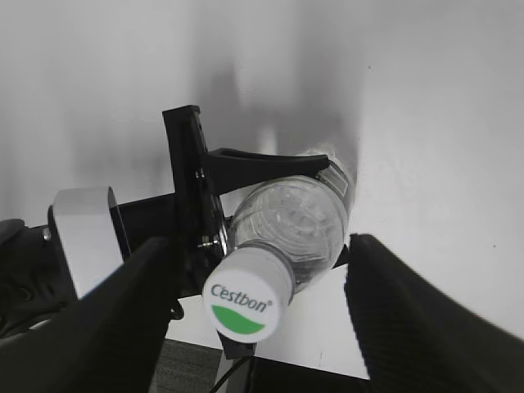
> In this image, is the white cap at x=248, y=291 narrower than 2 cm? (yes/no)
No.
